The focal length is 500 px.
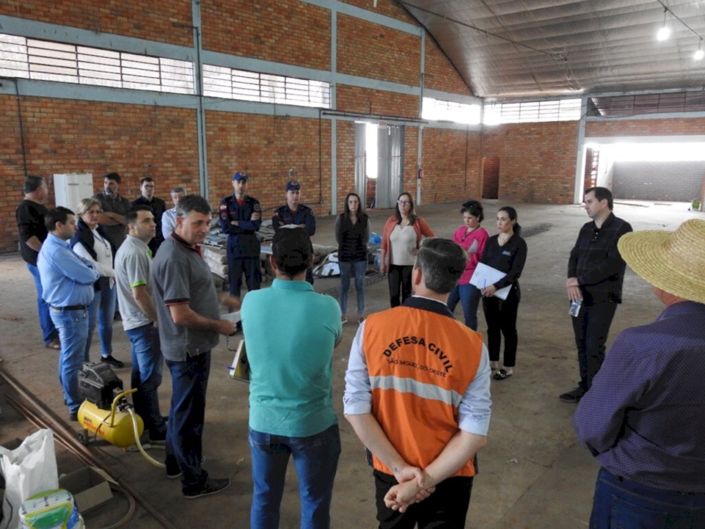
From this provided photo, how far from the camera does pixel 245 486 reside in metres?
2.86

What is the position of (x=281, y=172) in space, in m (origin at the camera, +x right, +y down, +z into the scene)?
(-1.86, -2.40, 13.12)

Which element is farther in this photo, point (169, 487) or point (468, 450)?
point (169, 487)

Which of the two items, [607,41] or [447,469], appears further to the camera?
[607,41]

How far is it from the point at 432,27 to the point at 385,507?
663 inches

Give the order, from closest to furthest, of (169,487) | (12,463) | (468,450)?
1. (468,450)
2. (12,463)
3. (169,487)

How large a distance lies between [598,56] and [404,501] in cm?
1683

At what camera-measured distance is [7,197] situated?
8891 mm

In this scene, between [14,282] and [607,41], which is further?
[607,41]

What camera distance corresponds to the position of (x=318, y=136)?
13.9m

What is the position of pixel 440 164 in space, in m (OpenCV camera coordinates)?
(3.23, -3.63, 18.33)

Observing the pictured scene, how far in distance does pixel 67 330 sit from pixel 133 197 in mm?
7527

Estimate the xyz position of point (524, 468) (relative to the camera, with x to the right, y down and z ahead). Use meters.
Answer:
(1.05, 1.24, 3.05)

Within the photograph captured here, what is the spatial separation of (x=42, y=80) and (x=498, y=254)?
8853 millimetres

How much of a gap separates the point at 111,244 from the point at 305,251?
4743 millimetres

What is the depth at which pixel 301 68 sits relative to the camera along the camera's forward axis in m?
13.0

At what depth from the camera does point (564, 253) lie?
982cm

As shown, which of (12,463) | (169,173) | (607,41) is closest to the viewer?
(12,463)

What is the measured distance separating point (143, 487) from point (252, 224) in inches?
132

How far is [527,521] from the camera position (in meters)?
2.59

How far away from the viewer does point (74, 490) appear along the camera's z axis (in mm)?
2660

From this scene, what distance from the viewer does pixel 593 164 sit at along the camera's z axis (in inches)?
758

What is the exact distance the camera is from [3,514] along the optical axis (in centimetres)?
229
